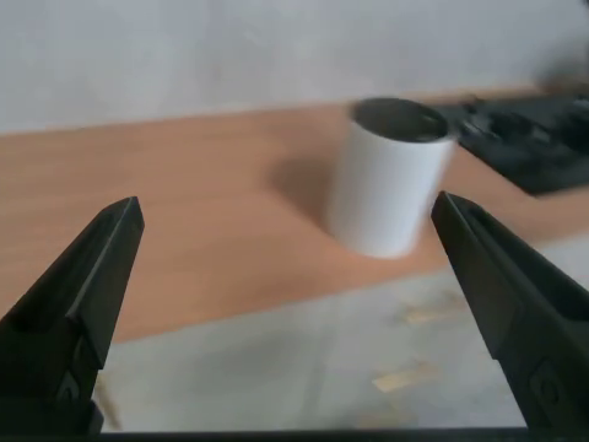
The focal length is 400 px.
Which is nearer to the camera, would you say: the holder at pixel (384, 184) or the surface at (360, 19)? Reply in plain English.
Between the holder at pixel (384, 184) and the surface at (360, 19), the one more in the foreground is the holder at pixel (384, 184).
Guess how far the surface at (65, 140) is from the lens. [meters] No need to be exact. Reply in plain English.
The surface at (65, 140) appears at a camera distance of 0.78 metres.
Check whether the distance from the camera to the surface at (379, 397) exceeds 1 metre. Write 1 for yes and 0 for no.
0
How far from the camera would you say the surface at (382, 182) is in meters? No need to be exact. Reply in plain English.
From where the picture was taken, the surface at (382, 182) is about 0.53 metres away.
I'm trying to figure out if the surface at (524, 139) or the surface at (409, 205) is closer to the camera. Which? Reply in plain English.
Of the surface at (524, 139) and the surface at (409, 205), the camera is closer to the surface at (409, 205).
